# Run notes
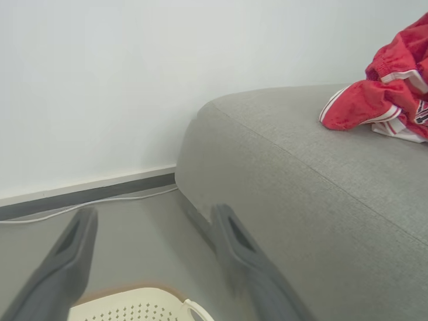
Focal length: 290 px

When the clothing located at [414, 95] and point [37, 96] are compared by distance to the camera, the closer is the clothing located at [414, 95].
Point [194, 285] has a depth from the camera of 628 millimetres.
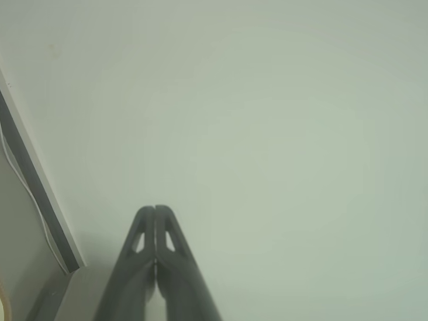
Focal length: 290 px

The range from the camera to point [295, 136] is 763 millimetres.
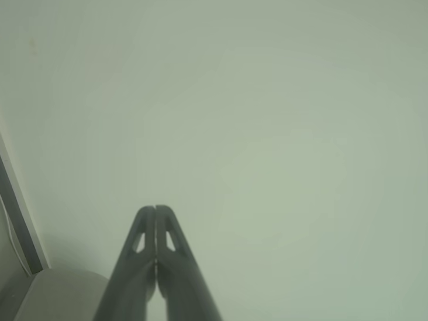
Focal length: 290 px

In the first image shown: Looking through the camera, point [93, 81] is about 625 millimetres away.
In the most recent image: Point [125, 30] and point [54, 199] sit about 509 millimetres from each other.
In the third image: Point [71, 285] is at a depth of 687 millimetres.
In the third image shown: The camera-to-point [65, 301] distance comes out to 639 millimetres.
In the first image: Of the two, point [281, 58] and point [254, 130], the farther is point [281, 58].
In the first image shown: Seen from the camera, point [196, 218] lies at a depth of 733 millimetres.
